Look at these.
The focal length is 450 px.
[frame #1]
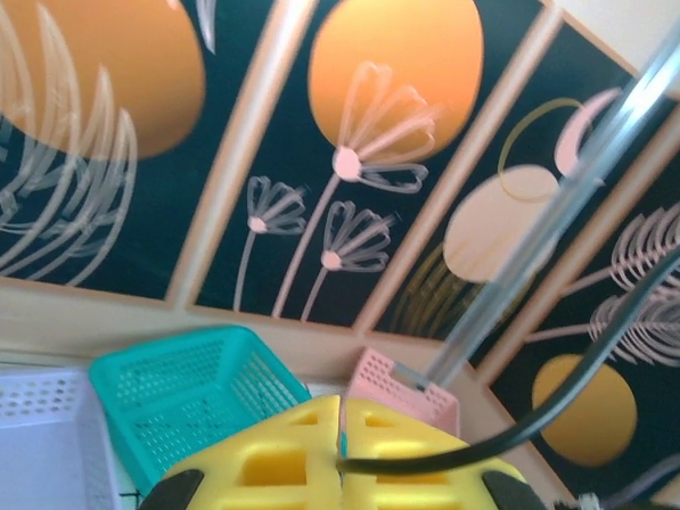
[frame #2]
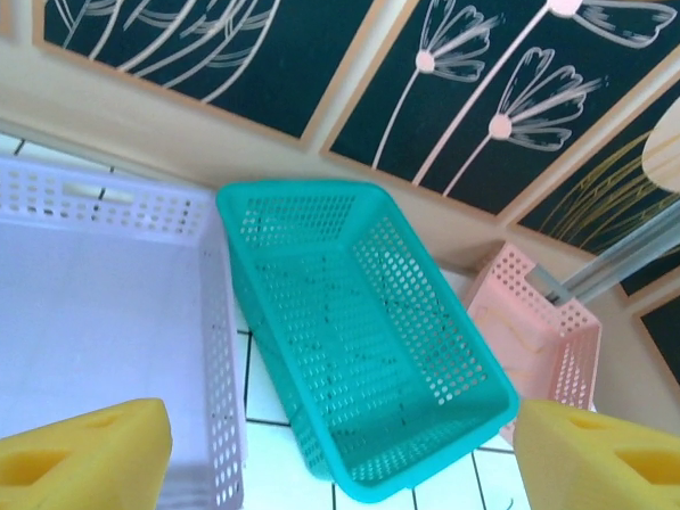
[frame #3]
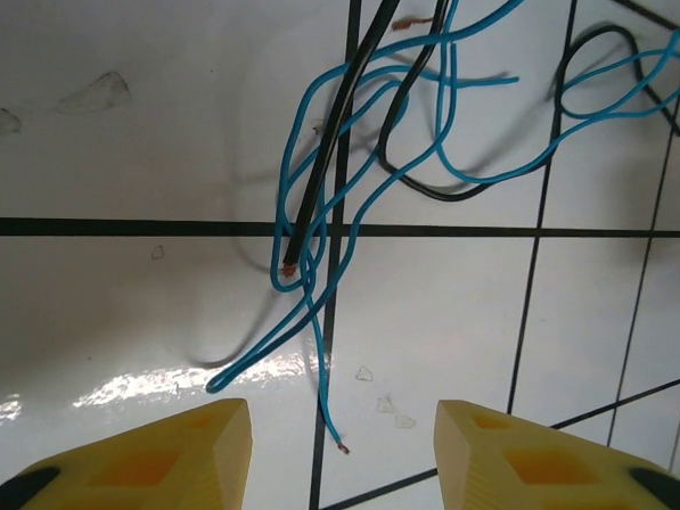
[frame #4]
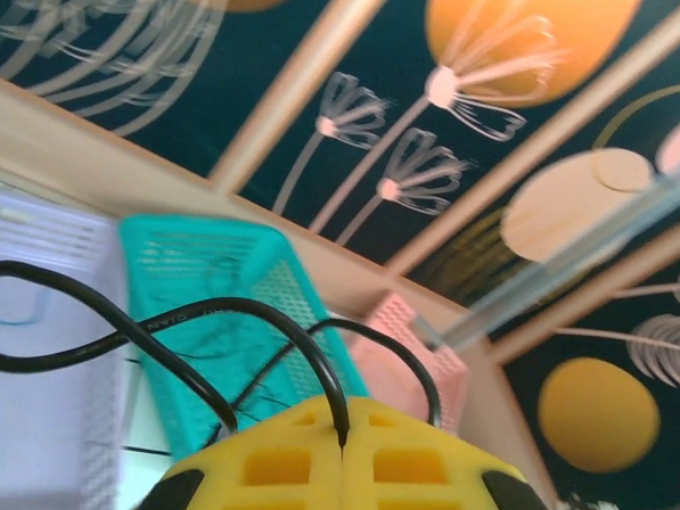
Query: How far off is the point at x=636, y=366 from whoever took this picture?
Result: 71.1 cm.
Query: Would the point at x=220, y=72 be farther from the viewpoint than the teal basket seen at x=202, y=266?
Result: No.
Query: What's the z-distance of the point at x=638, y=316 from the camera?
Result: 73.4 cm.
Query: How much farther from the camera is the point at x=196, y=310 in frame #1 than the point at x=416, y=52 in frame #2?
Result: 19.3 cm.
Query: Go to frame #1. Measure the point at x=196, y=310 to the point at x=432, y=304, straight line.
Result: 45.8 cm.
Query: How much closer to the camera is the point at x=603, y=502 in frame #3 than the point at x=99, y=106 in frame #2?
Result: 49.3 cm.
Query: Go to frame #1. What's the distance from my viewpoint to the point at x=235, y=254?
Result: 68.6 cm.
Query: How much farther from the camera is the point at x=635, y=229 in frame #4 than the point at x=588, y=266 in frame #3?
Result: 56.3 cm.
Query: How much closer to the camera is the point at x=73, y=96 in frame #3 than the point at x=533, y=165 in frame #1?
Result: 69.7 cm.
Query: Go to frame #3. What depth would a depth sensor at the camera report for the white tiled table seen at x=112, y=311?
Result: 10.9 cm.
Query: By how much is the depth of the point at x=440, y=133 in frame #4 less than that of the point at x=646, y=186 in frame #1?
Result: 10.6 cm.
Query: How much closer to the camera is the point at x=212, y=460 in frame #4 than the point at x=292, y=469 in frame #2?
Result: 38.3 cm.
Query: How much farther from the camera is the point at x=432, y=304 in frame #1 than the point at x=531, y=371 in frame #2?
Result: 19.6 cm.
